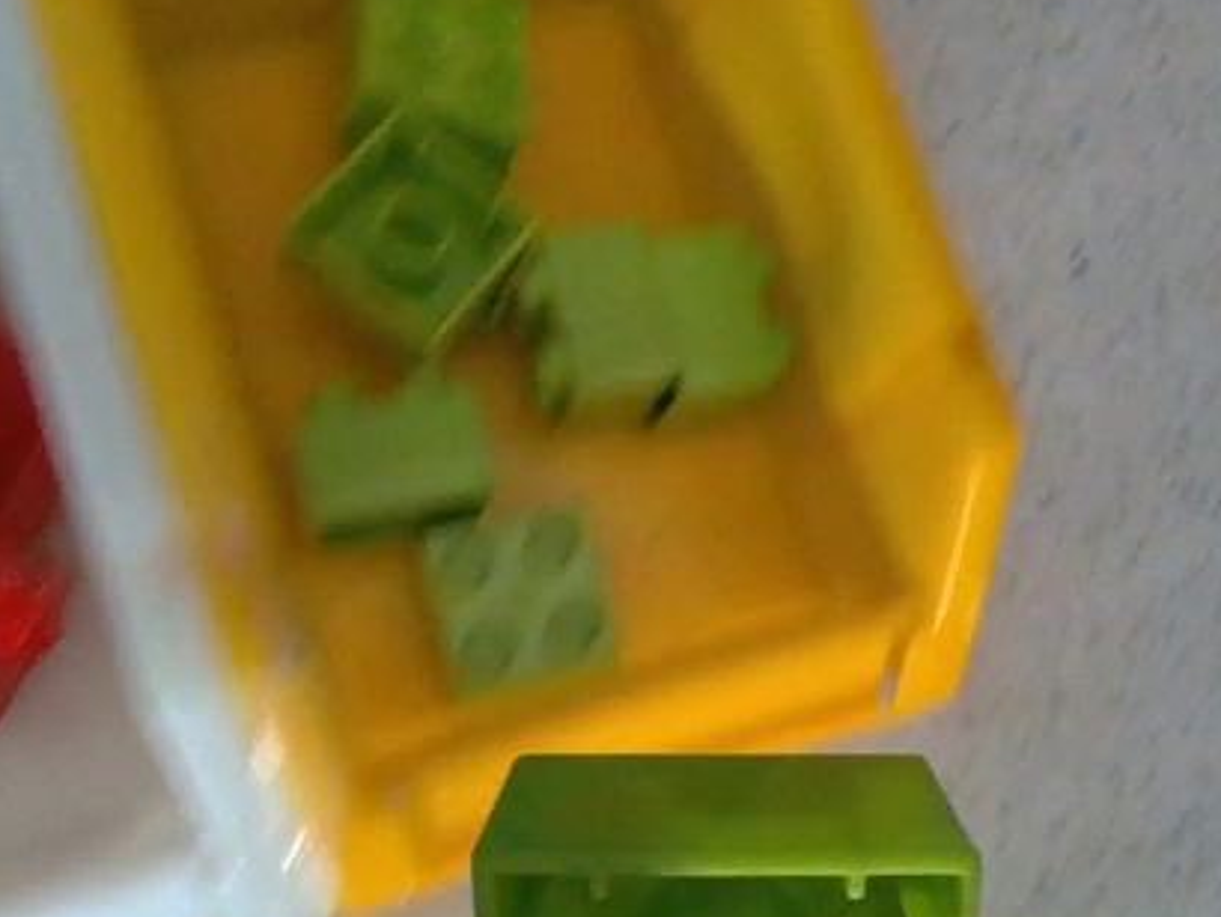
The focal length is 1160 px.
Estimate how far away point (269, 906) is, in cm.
17.6
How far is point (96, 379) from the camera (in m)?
0.148
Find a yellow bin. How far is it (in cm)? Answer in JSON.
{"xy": [799, 543], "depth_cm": 24.9}
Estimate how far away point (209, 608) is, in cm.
14.7
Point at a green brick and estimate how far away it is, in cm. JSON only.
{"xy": [519, 599], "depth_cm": 21.2}
